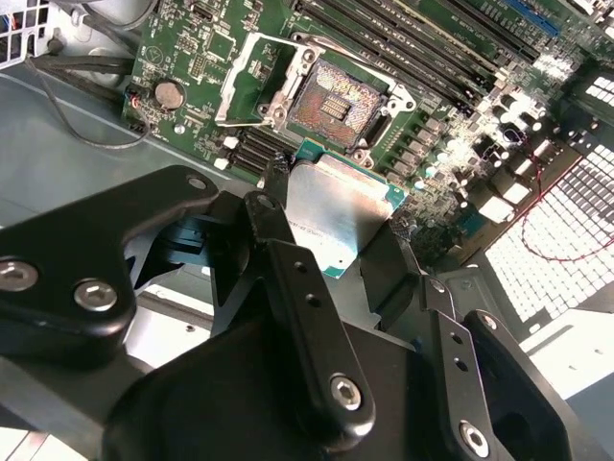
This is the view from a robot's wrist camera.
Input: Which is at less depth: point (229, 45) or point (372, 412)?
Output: It's point (372, 412).
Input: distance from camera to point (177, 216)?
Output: I'd say 9.5cm.
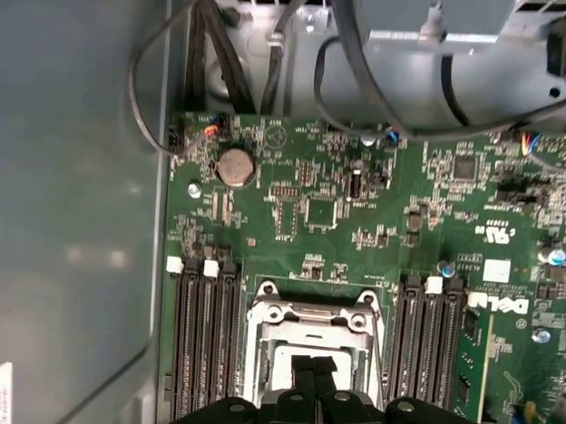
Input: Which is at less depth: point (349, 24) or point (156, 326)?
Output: It's point (349, 24).
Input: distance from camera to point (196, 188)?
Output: I'd say 20.3cm.
